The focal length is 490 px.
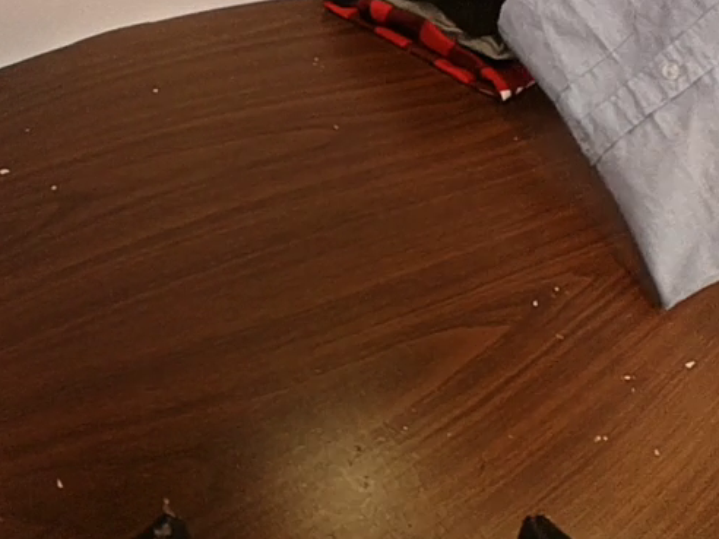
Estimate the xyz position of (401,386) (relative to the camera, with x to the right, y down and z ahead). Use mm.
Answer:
(21, 59, 245)

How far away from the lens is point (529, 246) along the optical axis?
1.034 feet

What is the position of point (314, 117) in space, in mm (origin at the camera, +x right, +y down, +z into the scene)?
(-34, -116, 362)

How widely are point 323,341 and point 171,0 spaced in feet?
1.397

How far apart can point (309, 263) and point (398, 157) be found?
116 millimetres

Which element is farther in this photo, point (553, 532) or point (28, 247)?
point (28, 247)

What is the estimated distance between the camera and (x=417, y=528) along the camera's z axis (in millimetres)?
204

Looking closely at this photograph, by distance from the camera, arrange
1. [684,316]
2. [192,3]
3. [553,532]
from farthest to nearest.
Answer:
[192,3] → [684,316] → [553,532]

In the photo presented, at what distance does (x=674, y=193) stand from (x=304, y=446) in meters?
0.284

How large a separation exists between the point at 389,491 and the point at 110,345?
0.527ft

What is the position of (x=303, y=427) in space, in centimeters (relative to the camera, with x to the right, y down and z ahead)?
(-2.7, 7.5, 22.6)

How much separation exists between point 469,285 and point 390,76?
0.722ft

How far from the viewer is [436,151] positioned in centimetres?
35.8

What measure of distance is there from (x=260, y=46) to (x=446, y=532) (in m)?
0.415

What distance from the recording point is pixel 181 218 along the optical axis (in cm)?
28.9

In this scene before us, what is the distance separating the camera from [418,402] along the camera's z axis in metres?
0.242

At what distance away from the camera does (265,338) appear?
0.823ft

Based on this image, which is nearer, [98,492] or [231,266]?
[98,492]

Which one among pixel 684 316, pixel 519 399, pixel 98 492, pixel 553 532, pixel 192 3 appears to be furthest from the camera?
pixel 192 3

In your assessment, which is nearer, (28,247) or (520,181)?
(28,247)

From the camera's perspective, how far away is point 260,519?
197 millimetres

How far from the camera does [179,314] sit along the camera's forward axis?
251mm

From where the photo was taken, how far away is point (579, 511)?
216 millimetres
